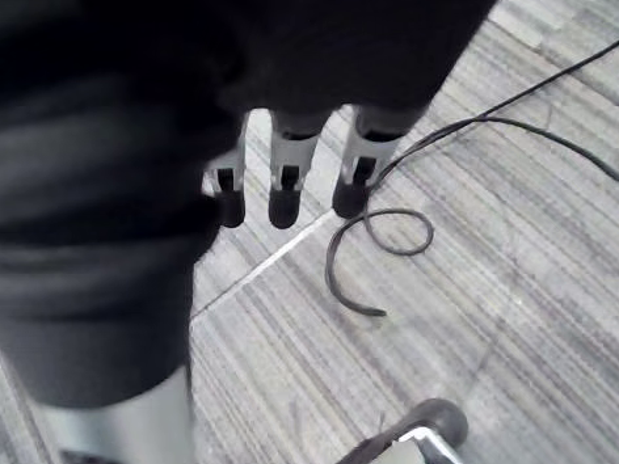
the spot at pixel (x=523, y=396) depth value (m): 0.455
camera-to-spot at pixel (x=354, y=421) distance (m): 0.465
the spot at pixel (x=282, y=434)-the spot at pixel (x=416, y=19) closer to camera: spot at pixel (x=416, y=19)
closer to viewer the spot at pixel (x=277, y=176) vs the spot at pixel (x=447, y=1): spot at pixel (x=447, y=1)
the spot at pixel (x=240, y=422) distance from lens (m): 0.480
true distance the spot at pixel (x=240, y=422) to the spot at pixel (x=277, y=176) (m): 0.416
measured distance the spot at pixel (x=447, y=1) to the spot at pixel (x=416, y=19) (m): 0.005
